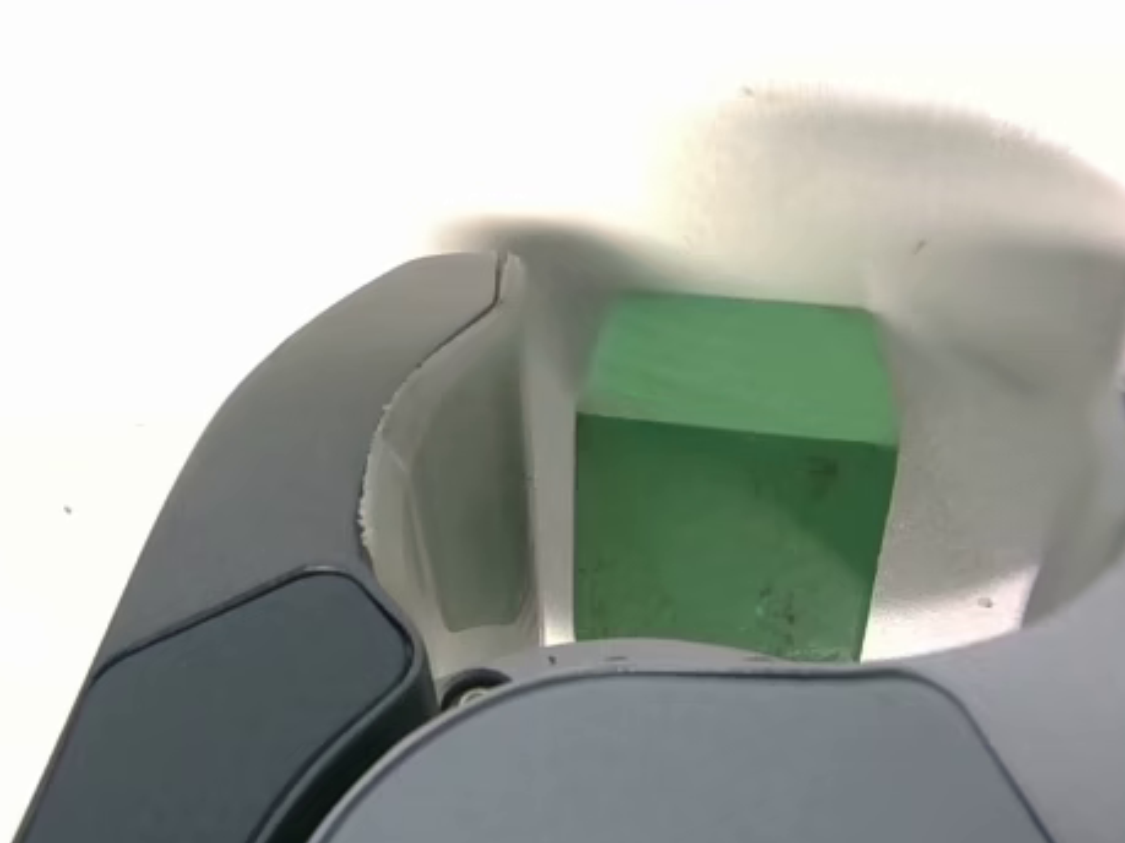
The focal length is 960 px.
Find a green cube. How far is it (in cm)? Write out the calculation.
Pixel: (734, 437)
Endpoints: (576, 461), (891, 490)
Span in the image = √((891 - 576)² + (490 - 461)²) = 316 px
Real span ≈ 3.6 cm
Depth = focal length × real span / span in the image = 960 × 3.6 / 316 = 10.9 cm
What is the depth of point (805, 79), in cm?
13.3
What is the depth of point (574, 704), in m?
0.06
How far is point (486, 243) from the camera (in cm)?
15.6
